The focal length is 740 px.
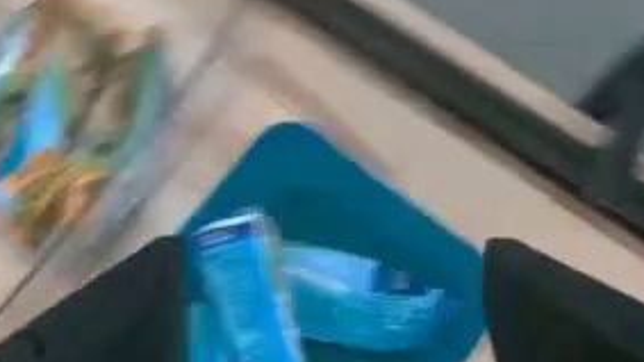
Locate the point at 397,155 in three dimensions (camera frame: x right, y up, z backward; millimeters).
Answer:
(40, 14, -402)

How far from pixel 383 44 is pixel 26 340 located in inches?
14.10

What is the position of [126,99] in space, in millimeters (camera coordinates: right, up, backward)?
(-102, 43, -377)

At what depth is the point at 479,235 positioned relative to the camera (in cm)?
39.0

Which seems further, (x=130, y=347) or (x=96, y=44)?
(x=96, y=44)

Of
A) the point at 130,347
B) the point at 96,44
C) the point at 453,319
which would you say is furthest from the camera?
the point at 96,44

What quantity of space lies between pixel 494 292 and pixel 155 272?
0.05 metres

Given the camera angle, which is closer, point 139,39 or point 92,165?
point 92,165

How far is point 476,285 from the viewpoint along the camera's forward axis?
32.8 centimetres

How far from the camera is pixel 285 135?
335 mm

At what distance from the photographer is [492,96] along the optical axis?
404mm

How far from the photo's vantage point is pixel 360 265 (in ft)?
1.20

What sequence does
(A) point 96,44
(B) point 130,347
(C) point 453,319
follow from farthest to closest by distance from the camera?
(A) point 96,44
(C) point 453,319
(B) point 130,347

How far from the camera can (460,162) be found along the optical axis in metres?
0.40

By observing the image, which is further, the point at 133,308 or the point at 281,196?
the point at 281,196

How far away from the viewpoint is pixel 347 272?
363mm

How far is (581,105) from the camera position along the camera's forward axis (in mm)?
415

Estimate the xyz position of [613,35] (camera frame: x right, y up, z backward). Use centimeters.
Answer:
(54.9, 27.8, -143.0)

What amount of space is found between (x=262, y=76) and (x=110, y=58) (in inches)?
3.31

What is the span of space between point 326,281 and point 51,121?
0.519 ft

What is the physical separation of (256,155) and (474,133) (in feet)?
0.44

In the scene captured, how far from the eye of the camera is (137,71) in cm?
38.1

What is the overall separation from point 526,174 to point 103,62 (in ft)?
0.76
